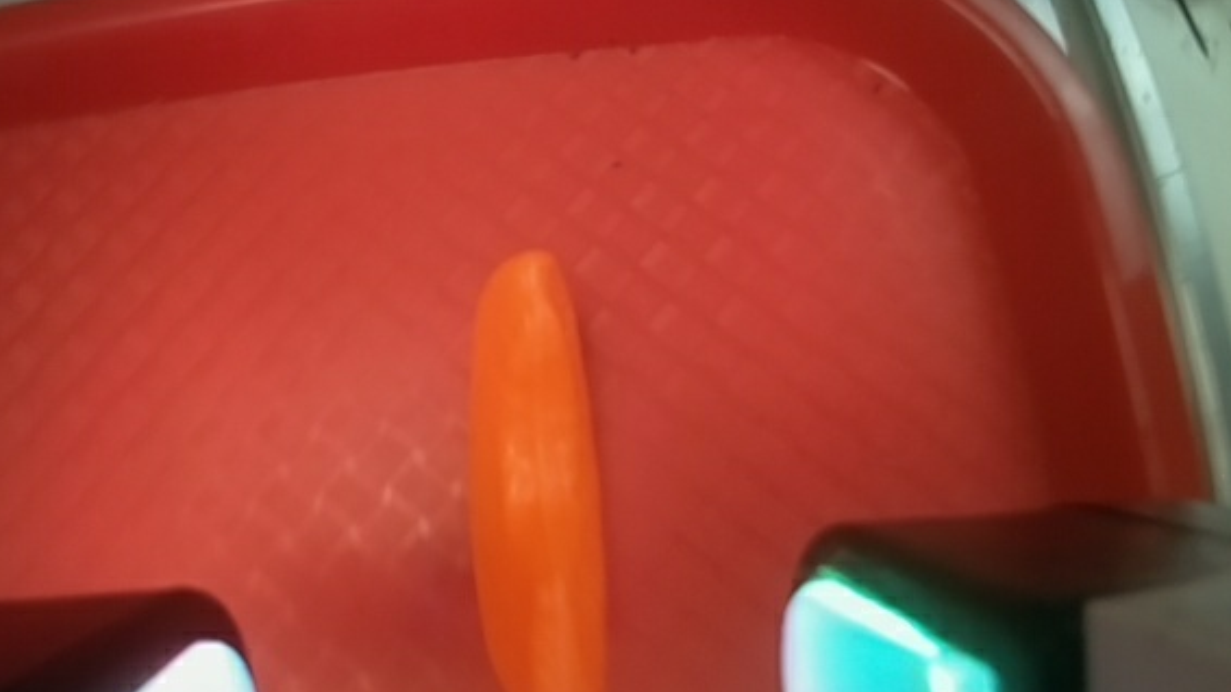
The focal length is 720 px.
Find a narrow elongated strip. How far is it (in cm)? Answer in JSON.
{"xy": [538, 486], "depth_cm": 10.3}
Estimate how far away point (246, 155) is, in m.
0.139
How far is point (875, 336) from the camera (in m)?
0.129
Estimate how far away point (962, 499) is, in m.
0.123
